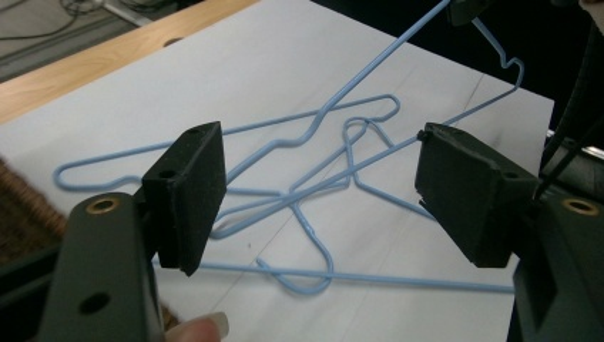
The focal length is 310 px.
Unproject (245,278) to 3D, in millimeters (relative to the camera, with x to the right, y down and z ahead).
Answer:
(-45, 87, 249)

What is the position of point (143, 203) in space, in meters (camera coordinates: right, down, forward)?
(-0.040, 0.008, 0.078)

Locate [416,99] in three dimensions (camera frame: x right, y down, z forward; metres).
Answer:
(0.158, -0.100, 0.425)

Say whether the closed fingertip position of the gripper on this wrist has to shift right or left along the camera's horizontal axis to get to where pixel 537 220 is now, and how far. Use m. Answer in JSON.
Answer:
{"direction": "right", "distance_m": 0.050}

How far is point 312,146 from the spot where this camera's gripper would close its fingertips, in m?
0.244

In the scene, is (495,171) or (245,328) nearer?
(495,171)

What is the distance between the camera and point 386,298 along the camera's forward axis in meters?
0.253

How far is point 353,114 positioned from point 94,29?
1.797m

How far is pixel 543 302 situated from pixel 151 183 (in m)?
0.092

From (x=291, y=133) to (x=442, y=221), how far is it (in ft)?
0.898

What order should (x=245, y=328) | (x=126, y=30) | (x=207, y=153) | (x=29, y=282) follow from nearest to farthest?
(x=29, y=282)
(x=207, y=153)
(x=245, y=328)
(x=126, y=30)

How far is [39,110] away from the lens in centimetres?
33.2

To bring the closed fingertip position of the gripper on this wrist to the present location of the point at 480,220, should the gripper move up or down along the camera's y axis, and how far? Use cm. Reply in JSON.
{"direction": "down", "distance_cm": 1.7}

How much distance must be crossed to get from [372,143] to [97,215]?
0.324 meters

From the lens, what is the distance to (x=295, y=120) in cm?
37.2

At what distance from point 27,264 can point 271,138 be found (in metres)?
0.290

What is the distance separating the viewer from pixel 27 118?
322mm

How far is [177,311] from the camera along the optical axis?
0.228 meters

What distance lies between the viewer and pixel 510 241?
3.12 inches

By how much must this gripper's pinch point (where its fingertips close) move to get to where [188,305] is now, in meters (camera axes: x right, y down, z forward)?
(-0.090, 0.106, 0.124)

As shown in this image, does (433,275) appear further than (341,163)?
No

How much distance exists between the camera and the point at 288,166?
327 millimetres

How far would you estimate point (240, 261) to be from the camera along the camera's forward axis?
0.257m

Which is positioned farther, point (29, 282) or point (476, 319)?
point (476, 319)

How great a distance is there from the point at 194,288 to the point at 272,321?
0.066m

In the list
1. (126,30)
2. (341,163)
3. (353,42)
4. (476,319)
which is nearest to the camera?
(476,319)

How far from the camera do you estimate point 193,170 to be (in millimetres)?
84
